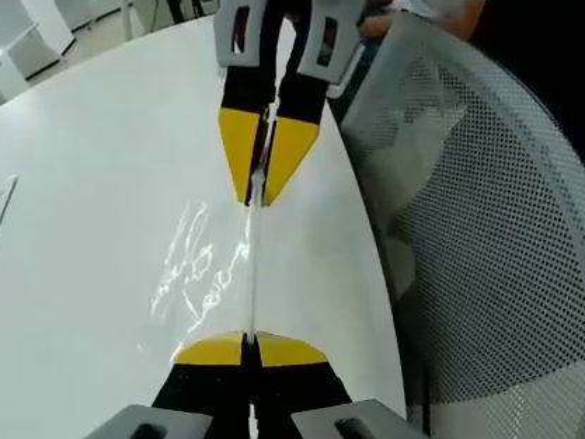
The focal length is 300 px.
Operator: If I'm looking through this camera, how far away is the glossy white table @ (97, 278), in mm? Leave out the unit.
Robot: 278
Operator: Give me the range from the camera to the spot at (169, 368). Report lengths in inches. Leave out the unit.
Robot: 9.1
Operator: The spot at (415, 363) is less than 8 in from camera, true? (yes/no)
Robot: No.
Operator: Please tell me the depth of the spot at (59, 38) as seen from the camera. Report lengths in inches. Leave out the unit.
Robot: 97.9
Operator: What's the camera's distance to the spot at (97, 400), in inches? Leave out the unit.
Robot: 8.2
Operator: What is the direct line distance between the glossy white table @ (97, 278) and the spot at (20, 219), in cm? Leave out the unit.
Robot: 23.5
